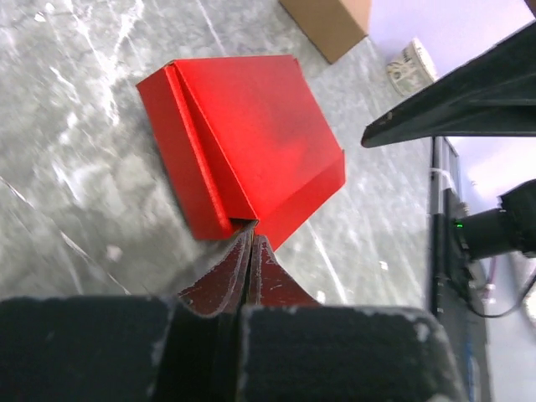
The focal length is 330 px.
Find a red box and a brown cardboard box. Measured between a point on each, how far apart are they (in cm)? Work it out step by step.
Red box: at (249, 150), depth ≈ 15.7 cm
Brown cardboard box: at (336, 24), depth ≈ 35.6 cm
Gap in the image plane ≈ 19.0 cm
Depth gap = 35.6 - 15.7 = 19.9 cm
Distance = sqrt(gap in the image plane^2 + depth gap^2) = sqrt(19.0^2 + 19.9^2) = 27.5 cm
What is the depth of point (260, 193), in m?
0.153
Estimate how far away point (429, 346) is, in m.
0.031
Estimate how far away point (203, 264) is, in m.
0.174
